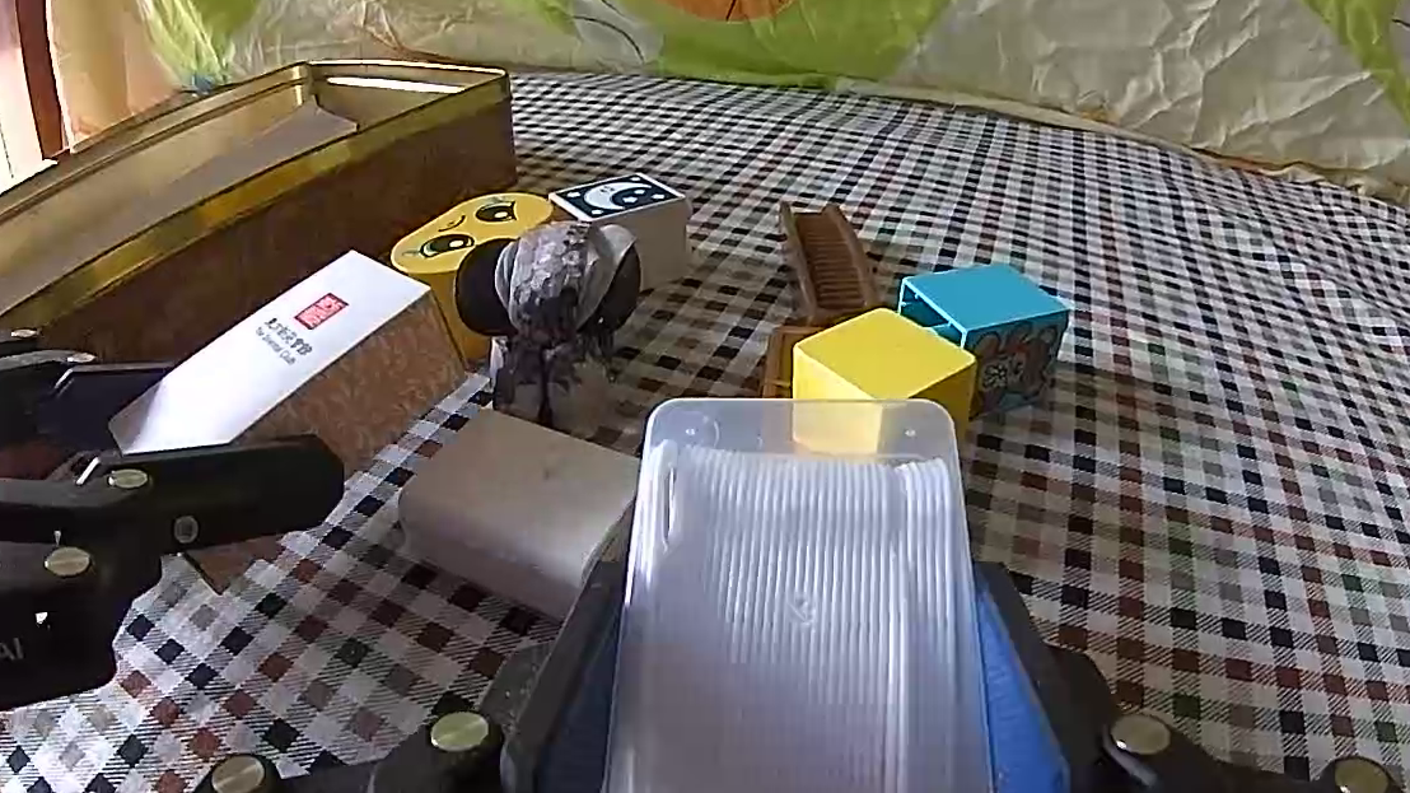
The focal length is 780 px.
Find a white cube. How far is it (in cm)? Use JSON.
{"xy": [640, 205], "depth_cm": 24.8}
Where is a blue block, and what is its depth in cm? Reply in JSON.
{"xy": [1000, 315], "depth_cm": 20.1}
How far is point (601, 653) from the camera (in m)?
0.095
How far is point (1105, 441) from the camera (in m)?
0.209
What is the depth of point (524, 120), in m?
0.428
